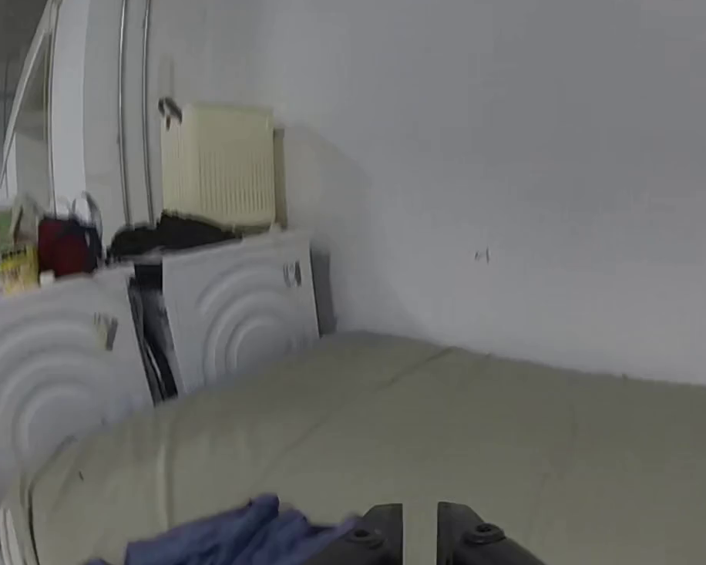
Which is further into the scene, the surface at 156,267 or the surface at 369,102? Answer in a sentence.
From the camera's viewpoint, the farther of the surface at 156,267 and the surface at 369,102 is the surface at 369,102.
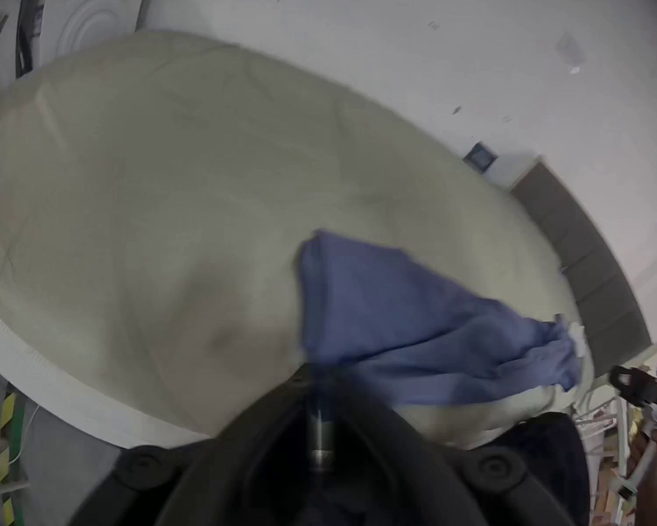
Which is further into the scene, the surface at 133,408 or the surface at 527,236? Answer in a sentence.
From the camera's viewpoint, the farther of the surface at 133,408 and the surface at 527,236 is the surface at 527,236.
